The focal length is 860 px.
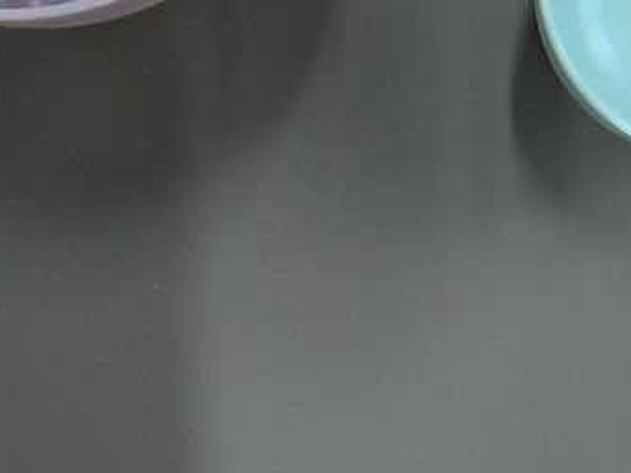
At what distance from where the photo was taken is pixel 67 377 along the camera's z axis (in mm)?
349

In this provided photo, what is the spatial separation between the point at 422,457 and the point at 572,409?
0.07m

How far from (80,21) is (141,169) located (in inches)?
3.16

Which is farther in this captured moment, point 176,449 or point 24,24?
point 176,449

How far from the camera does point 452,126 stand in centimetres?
35.1

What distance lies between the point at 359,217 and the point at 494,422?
101 mm

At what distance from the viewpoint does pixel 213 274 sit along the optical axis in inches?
13.77

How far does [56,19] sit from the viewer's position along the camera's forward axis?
26.8cm

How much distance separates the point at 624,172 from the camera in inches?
13.79

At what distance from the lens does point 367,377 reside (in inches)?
13.73

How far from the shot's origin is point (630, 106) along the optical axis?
337 millimetres

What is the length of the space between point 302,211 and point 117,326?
89 millimetres

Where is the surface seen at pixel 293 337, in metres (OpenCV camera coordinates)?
(-0.009, 0.041, 0.349)

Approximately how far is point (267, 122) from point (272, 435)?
12.8 centimetres

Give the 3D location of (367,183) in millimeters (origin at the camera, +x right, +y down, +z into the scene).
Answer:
(21, -21, 350)

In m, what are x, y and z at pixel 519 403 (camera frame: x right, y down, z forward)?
(0.084, 0.069, 0.348)

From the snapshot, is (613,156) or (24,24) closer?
(24,24)

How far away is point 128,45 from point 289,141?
0.248 ft

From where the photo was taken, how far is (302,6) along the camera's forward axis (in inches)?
13.85

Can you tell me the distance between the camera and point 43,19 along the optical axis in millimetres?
263
